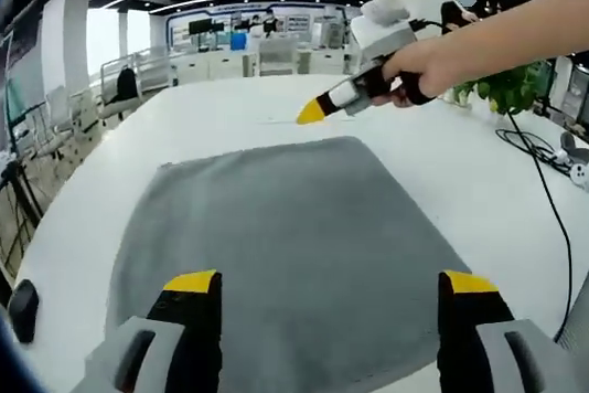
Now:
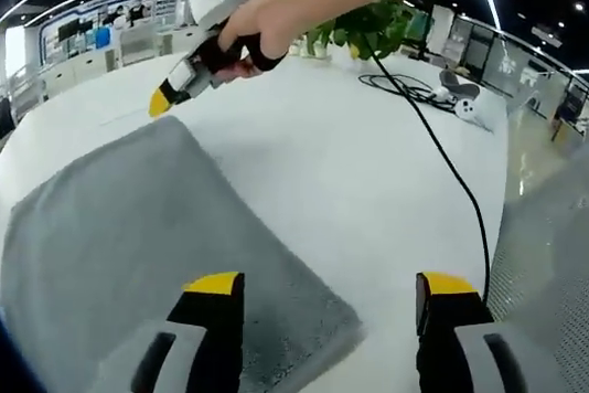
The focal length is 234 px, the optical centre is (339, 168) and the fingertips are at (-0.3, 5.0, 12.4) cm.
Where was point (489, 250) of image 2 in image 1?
[572, 297]
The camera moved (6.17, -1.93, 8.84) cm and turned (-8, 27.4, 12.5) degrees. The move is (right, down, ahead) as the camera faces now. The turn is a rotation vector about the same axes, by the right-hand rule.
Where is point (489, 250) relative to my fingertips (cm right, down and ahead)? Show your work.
In image 1: (572, 297)
Lens distortion: too large to triangulate
Depth by eye ≈ 21.0 cm
Right of the camera ≈ 16.8 cm
Down from the camera ≈ 9.1 cm
From the fingertips = (right, down, depth) - fingertips = (16.8, 9.1, 21.0) - (-0.3, 5.0, 12.4) = (17.1, 4.1, 8.6) cm
Would the fingertips close on that exact spot? no
